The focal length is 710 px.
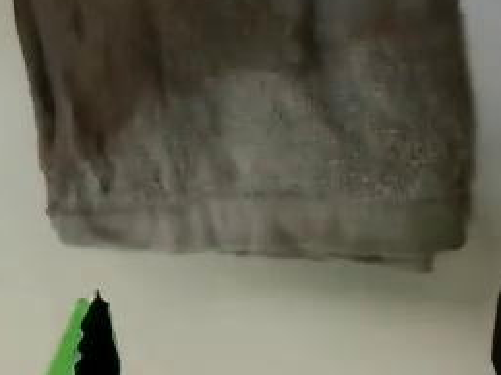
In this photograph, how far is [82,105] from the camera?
0.780 ft

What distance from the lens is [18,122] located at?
27.3cm

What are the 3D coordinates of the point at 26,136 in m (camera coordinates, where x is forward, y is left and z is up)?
(0.273, 0.090, 0.020)

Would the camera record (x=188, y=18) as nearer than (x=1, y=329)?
Yes

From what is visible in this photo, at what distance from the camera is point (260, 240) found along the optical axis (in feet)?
0.717

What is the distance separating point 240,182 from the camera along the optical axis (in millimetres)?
216

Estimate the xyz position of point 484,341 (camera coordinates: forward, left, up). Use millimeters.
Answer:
(209, -73, -48)

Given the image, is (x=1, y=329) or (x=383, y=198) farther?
(x=1, y=329)

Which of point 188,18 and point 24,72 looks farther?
point 24,72

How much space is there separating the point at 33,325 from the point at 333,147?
0.175 m

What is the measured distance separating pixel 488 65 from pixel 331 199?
0.058m

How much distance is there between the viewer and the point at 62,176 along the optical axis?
0.814 ft

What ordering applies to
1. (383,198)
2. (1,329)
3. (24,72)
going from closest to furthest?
(383,198), (24,72), (1,329)

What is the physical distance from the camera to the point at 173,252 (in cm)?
24.4

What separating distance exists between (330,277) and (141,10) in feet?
0.346

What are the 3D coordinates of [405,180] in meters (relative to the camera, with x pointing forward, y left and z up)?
(0.192, -0.043, 0.001)

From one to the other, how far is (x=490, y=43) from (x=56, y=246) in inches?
7.34

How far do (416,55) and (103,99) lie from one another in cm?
10.6

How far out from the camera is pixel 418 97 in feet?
0.611

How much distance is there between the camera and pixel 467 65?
0.618ft

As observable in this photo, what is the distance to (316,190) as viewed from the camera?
8.04 inches

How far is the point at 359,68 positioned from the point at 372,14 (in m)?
0.015

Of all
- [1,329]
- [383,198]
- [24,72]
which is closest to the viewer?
[383,198]
